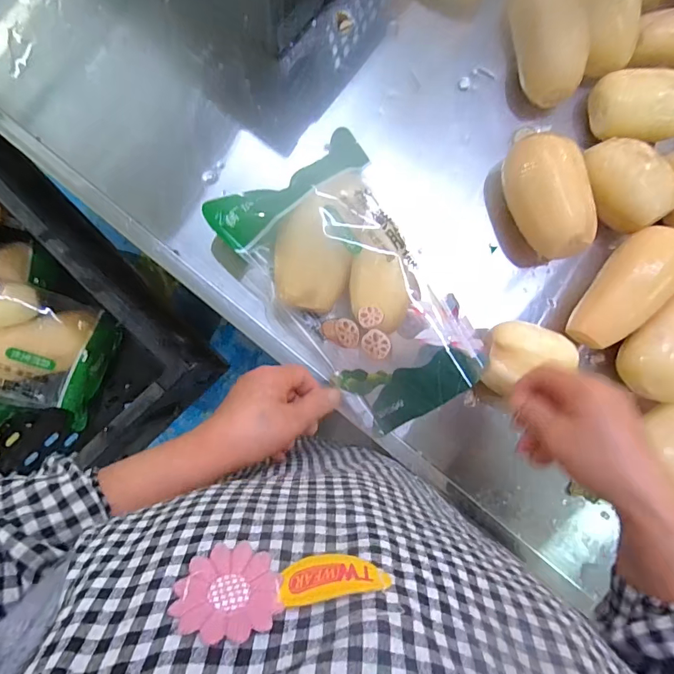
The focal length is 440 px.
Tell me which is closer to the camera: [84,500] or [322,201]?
[84,500]

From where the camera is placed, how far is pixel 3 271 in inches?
22.30

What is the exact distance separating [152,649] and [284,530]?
0.212 feet

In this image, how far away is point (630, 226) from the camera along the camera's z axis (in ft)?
1.515

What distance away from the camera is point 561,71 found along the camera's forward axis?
45.7cm

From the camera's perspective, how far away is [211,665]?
0.451 feet

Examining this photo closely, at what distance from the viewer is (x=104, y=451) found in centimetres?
42.8

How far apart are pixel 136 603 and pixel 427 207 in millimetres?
444

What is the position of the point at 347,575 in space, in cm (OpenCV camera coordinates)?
(0.4, 8.9, 16.3)

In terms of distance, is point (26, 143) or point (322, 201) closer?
point (322, 201)

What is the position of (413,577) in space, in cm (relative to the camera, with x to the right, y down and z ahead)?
(3.1, 9.7, 17.7)

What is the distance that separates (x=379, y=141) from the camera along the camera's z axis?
496 millimetres

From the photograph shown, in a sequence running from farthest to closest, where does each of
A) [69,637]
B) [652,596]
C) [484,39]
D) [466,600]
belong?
[484,39] → [652,596] → [466,600] → [69,637]

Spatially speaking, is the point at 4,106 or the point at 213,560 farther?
the point at 4,106

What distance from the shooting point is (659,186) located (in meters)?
0.440

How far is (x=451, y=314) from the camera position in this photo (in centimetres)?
43.5

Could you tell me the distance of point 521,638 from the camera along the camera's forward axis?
0.174 meters

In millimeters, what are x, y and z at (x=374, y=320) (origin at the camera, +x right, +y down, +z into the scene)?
(34, -15, 397)

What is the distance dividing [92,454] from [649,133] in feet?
2.181

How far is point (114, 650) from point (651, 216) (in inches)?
21.56

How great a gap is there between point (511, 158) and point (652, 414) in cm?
30.0

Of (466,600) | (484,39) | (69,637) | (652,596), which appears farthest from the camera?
(484,39)
